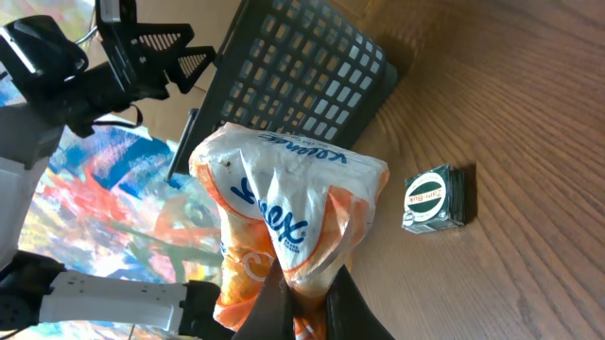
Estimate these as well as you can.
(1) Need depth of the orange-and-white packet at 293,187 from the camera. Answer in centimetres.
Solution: Roughly 7.7cm.
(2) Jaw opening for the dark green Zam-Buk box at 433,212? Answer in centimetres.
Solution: The dark green Zam-Buk box at 433,212: about 6.2cm.
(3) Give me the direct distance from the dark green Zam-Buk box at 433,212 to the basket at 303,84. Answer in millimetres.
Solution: About 286mm apart.
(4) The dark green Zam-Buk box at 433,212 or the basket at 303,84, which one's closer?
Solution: The dark green Zam-Buk box, by the look of it.
